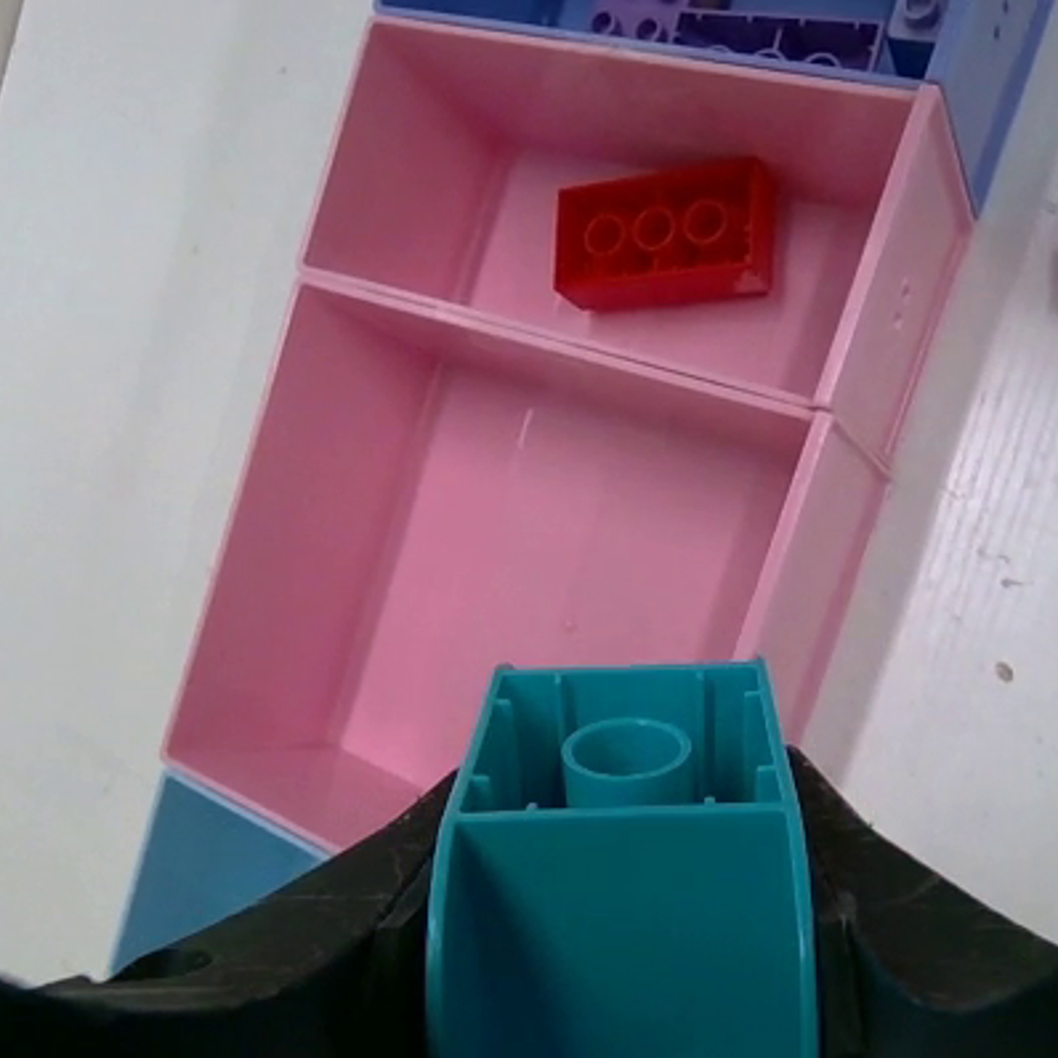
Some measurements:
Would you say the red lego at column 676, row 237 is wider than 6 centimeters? no
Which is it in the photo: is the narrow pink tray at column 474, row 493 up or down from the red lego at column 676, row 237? down
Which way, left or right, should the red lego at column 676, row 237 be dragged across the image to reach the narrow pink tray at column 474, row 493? left
